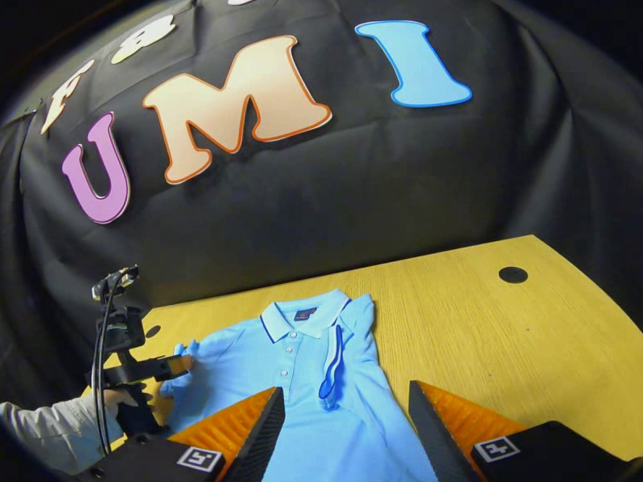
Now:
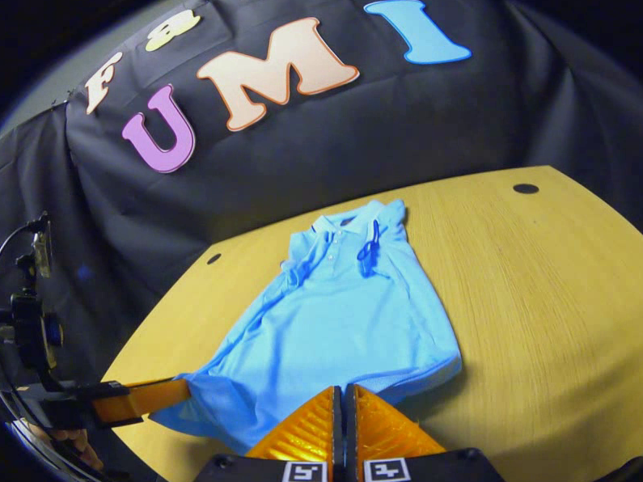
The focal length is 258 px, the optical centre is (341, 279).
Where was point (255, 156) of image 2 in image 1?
[197, 216]
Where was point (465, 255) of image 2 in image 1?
[448, 382]
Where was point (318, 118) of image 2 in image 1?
[274, 174]
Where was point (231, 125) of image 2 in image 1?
[170, 176]
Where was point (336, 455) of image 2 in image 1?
on the gripper
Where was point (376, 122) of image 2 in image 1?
[344, 184]
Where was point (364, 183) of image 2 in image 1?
[323, 258]
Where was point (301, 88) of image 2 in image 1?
[257, 132]
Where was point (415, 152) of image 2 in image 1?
[386, 223]
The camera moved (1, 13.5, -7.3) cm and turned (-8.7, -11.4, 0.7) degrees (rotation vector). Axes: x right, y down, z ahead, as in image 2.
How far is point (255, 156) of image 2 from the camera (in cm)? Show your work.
Match in image 1: (197, 216)
Lens distortion: too large to triangulate
Estimated depth ≈ 55.2 cm
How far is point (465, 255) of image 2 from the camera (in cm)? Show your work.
Match in image 1: (448, 382)
Lens distortion: too large to triangulate
Estimated depth ≈ 32.5 cm
